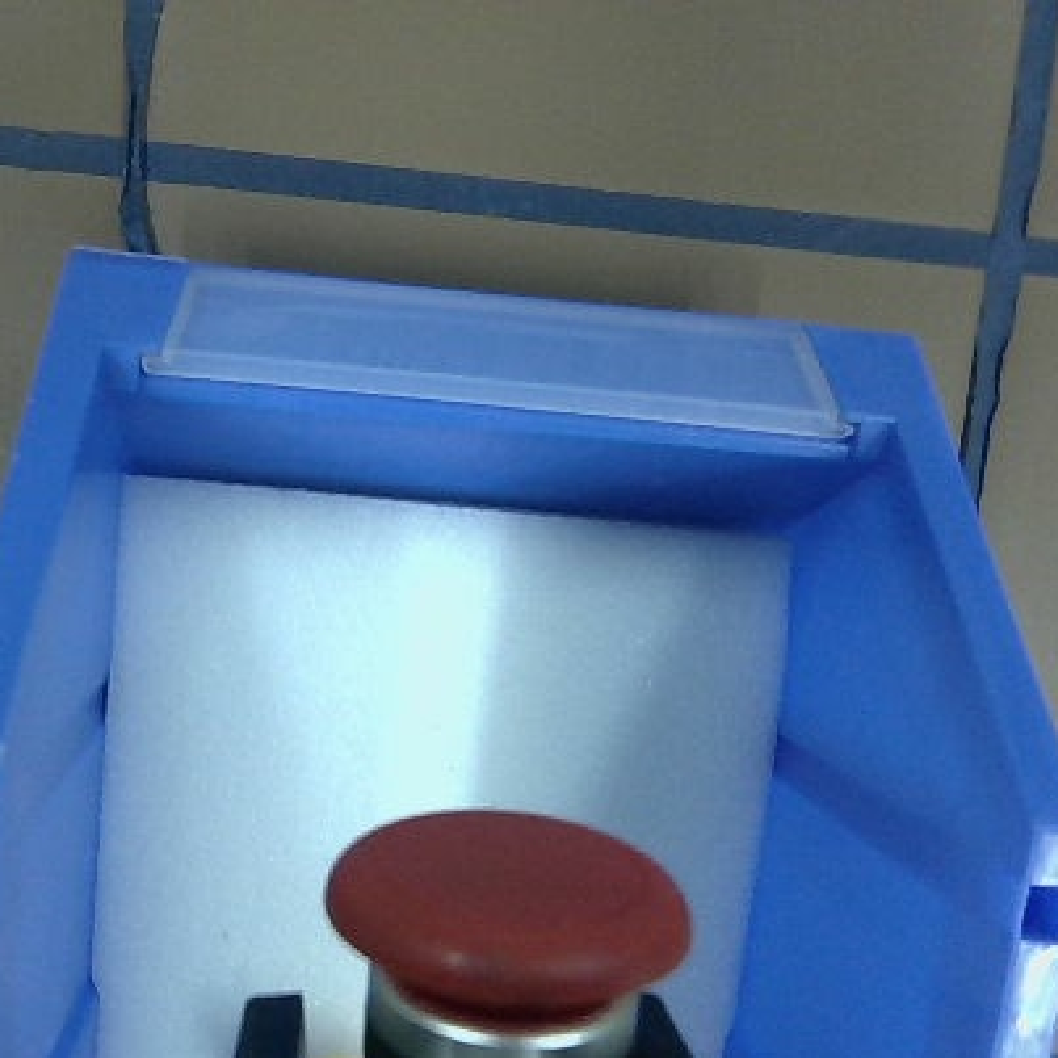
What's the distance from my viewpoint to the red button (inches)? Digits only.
5

